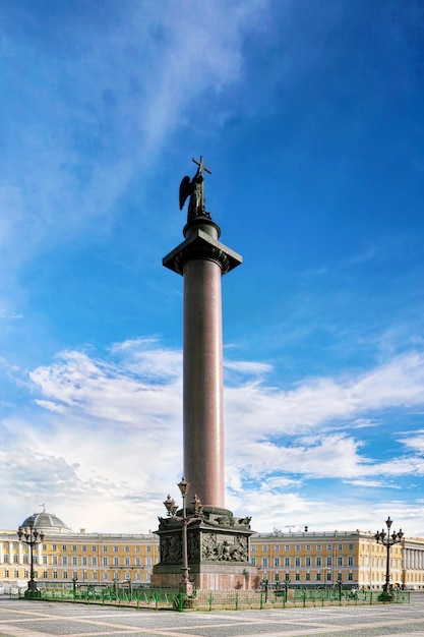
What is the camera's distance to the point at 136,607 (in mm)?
30750

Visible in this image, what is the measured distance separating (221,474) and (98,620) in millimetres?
15475

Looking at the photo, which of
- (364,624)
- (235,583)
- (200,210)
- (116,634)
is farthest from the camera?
(200,210)

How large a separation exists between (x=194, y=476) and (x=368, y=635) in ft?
61.7

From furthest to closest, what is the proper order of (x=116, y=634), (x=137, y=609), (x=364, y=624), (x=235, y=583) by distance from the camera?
(x=235, y=583) > (x=137, y=609) > (x=364, y=624) > (x=116, y=634)

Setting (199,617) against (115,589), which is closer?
(199,617)

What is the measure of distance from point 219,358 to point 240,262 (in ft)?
30.0

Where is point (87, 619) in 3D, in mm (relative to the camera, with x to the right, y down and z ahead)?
(-4892, 11848, 24969)

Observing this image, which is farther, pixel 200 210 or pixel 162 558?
pixel 200 210

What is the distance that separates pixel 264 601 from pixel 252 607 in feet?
11.9

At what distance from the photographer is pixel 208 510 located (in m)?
37.2

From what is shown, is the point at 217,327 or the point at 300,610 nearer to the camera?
the point at 300,610

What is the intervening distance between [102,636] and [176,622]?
222 inches

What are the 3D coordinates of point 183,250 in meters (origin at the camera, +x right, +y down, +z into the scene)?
(-1.98, -4.71, 44.06)

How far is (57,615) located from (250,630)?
10340 millimetres

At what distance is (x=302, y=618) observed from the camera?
26828 mm

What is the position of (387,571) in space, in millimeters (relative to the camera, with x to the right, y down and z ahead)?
(13118, 18843, 47219)

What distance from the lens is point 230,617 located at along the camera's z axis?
1030 inches

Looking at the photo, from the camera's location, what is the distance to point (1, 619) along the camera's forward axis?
25.4 meters

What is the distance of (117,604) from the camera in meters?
32.8

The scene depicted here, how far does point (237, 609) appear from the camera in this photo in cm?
3025

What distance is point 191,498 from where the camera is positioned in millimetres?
38219

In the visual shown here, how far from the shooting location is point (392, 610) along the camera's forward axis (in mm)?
36969
